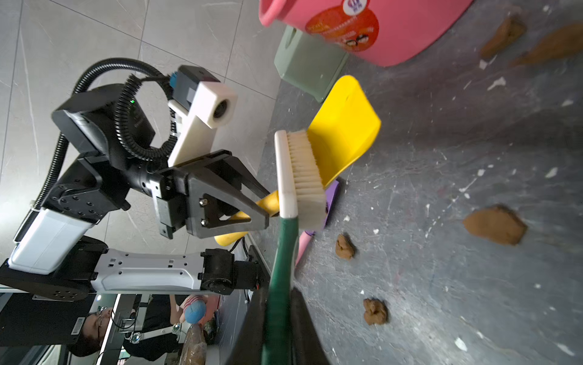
Tell me the distance from the viewpoint to the white brush at [302, 176]. (Unit: centimeters)
=> about 12.7 cm
I wonder if the point at [431, 218] is further away from the camera than the yellow blade at [343, 132]. Yes or no?
=> yes
Which is the closer of the two, the point at [367, 253] or the point at [220, 48]?
=> the point at [367, 253]
Let me know whether the point at [338, 106] is farther from the camera than 30 cm. Yes or no?
=> no
For this photo, is the point at [473, 203] or the point at [328, 297] closer to the camera?
=> the point at [473, 203]
Need depth of the point at [251, 259] from the camera. (Unit: centimeters)
=> about 58.5 cm
